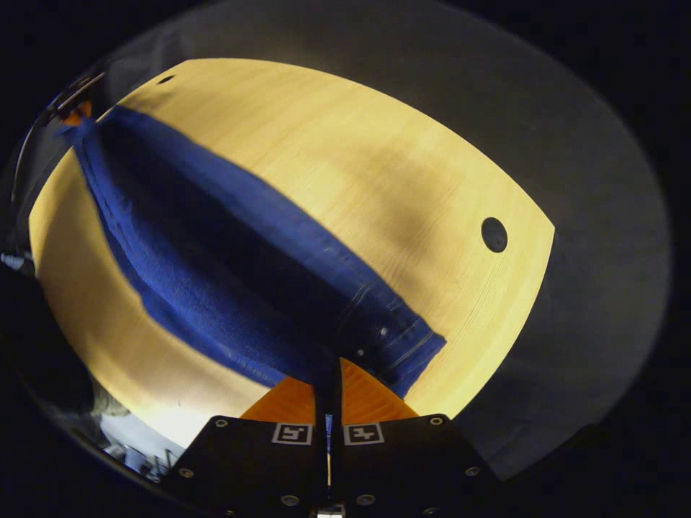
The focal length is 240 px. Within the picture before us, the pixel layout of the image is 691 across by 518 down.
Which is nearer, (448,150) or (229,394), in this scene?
(229,394)

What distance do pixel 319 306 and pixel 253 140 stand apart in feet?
0.820

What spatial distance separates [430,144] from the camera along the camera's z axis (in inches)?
11.35

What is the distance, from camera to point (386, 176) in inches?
10.45

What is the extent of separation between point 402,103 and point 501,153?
0.186m

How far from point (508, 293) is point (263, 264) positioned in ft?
1.081

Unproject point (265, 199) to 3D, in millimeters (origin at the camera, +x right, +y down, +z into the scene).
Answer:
(-86, -74, 235)

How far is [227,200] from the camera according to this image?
8.93 inches

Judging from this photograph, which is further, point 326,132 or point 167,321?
point 326,132

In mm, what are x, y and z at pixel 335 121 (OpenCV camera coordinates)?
(-9, -219, 271)

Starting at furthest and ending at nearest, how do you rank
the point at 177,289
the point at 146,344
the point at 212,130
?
the point at 212,130 → the point at 146,344 → the point at 177,289

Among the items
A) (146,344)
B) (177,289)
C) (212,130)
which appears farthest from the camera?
(212,130)

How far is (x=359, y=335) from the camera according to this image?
0.224 meters

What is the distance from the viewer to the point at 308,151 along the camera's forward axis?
10.09 inches

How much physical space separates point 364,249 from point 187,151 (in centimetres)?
28.1

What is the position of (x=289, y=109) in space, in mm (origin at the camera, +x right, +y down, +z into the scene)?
(-75, -250, 266)

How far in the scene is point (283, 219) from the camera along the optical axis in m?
0.234

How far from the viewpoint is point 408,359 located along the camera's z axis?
225 millimetres

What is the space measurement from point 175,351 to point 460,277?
351 millimetres

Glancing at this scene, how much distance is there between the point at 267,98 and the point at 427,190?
0.291 m

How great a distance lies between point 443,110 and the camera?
0.274 m

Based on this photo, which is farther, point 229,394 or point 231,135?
point 231,135

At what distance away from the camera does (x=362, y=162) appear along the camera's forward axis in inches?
10.40
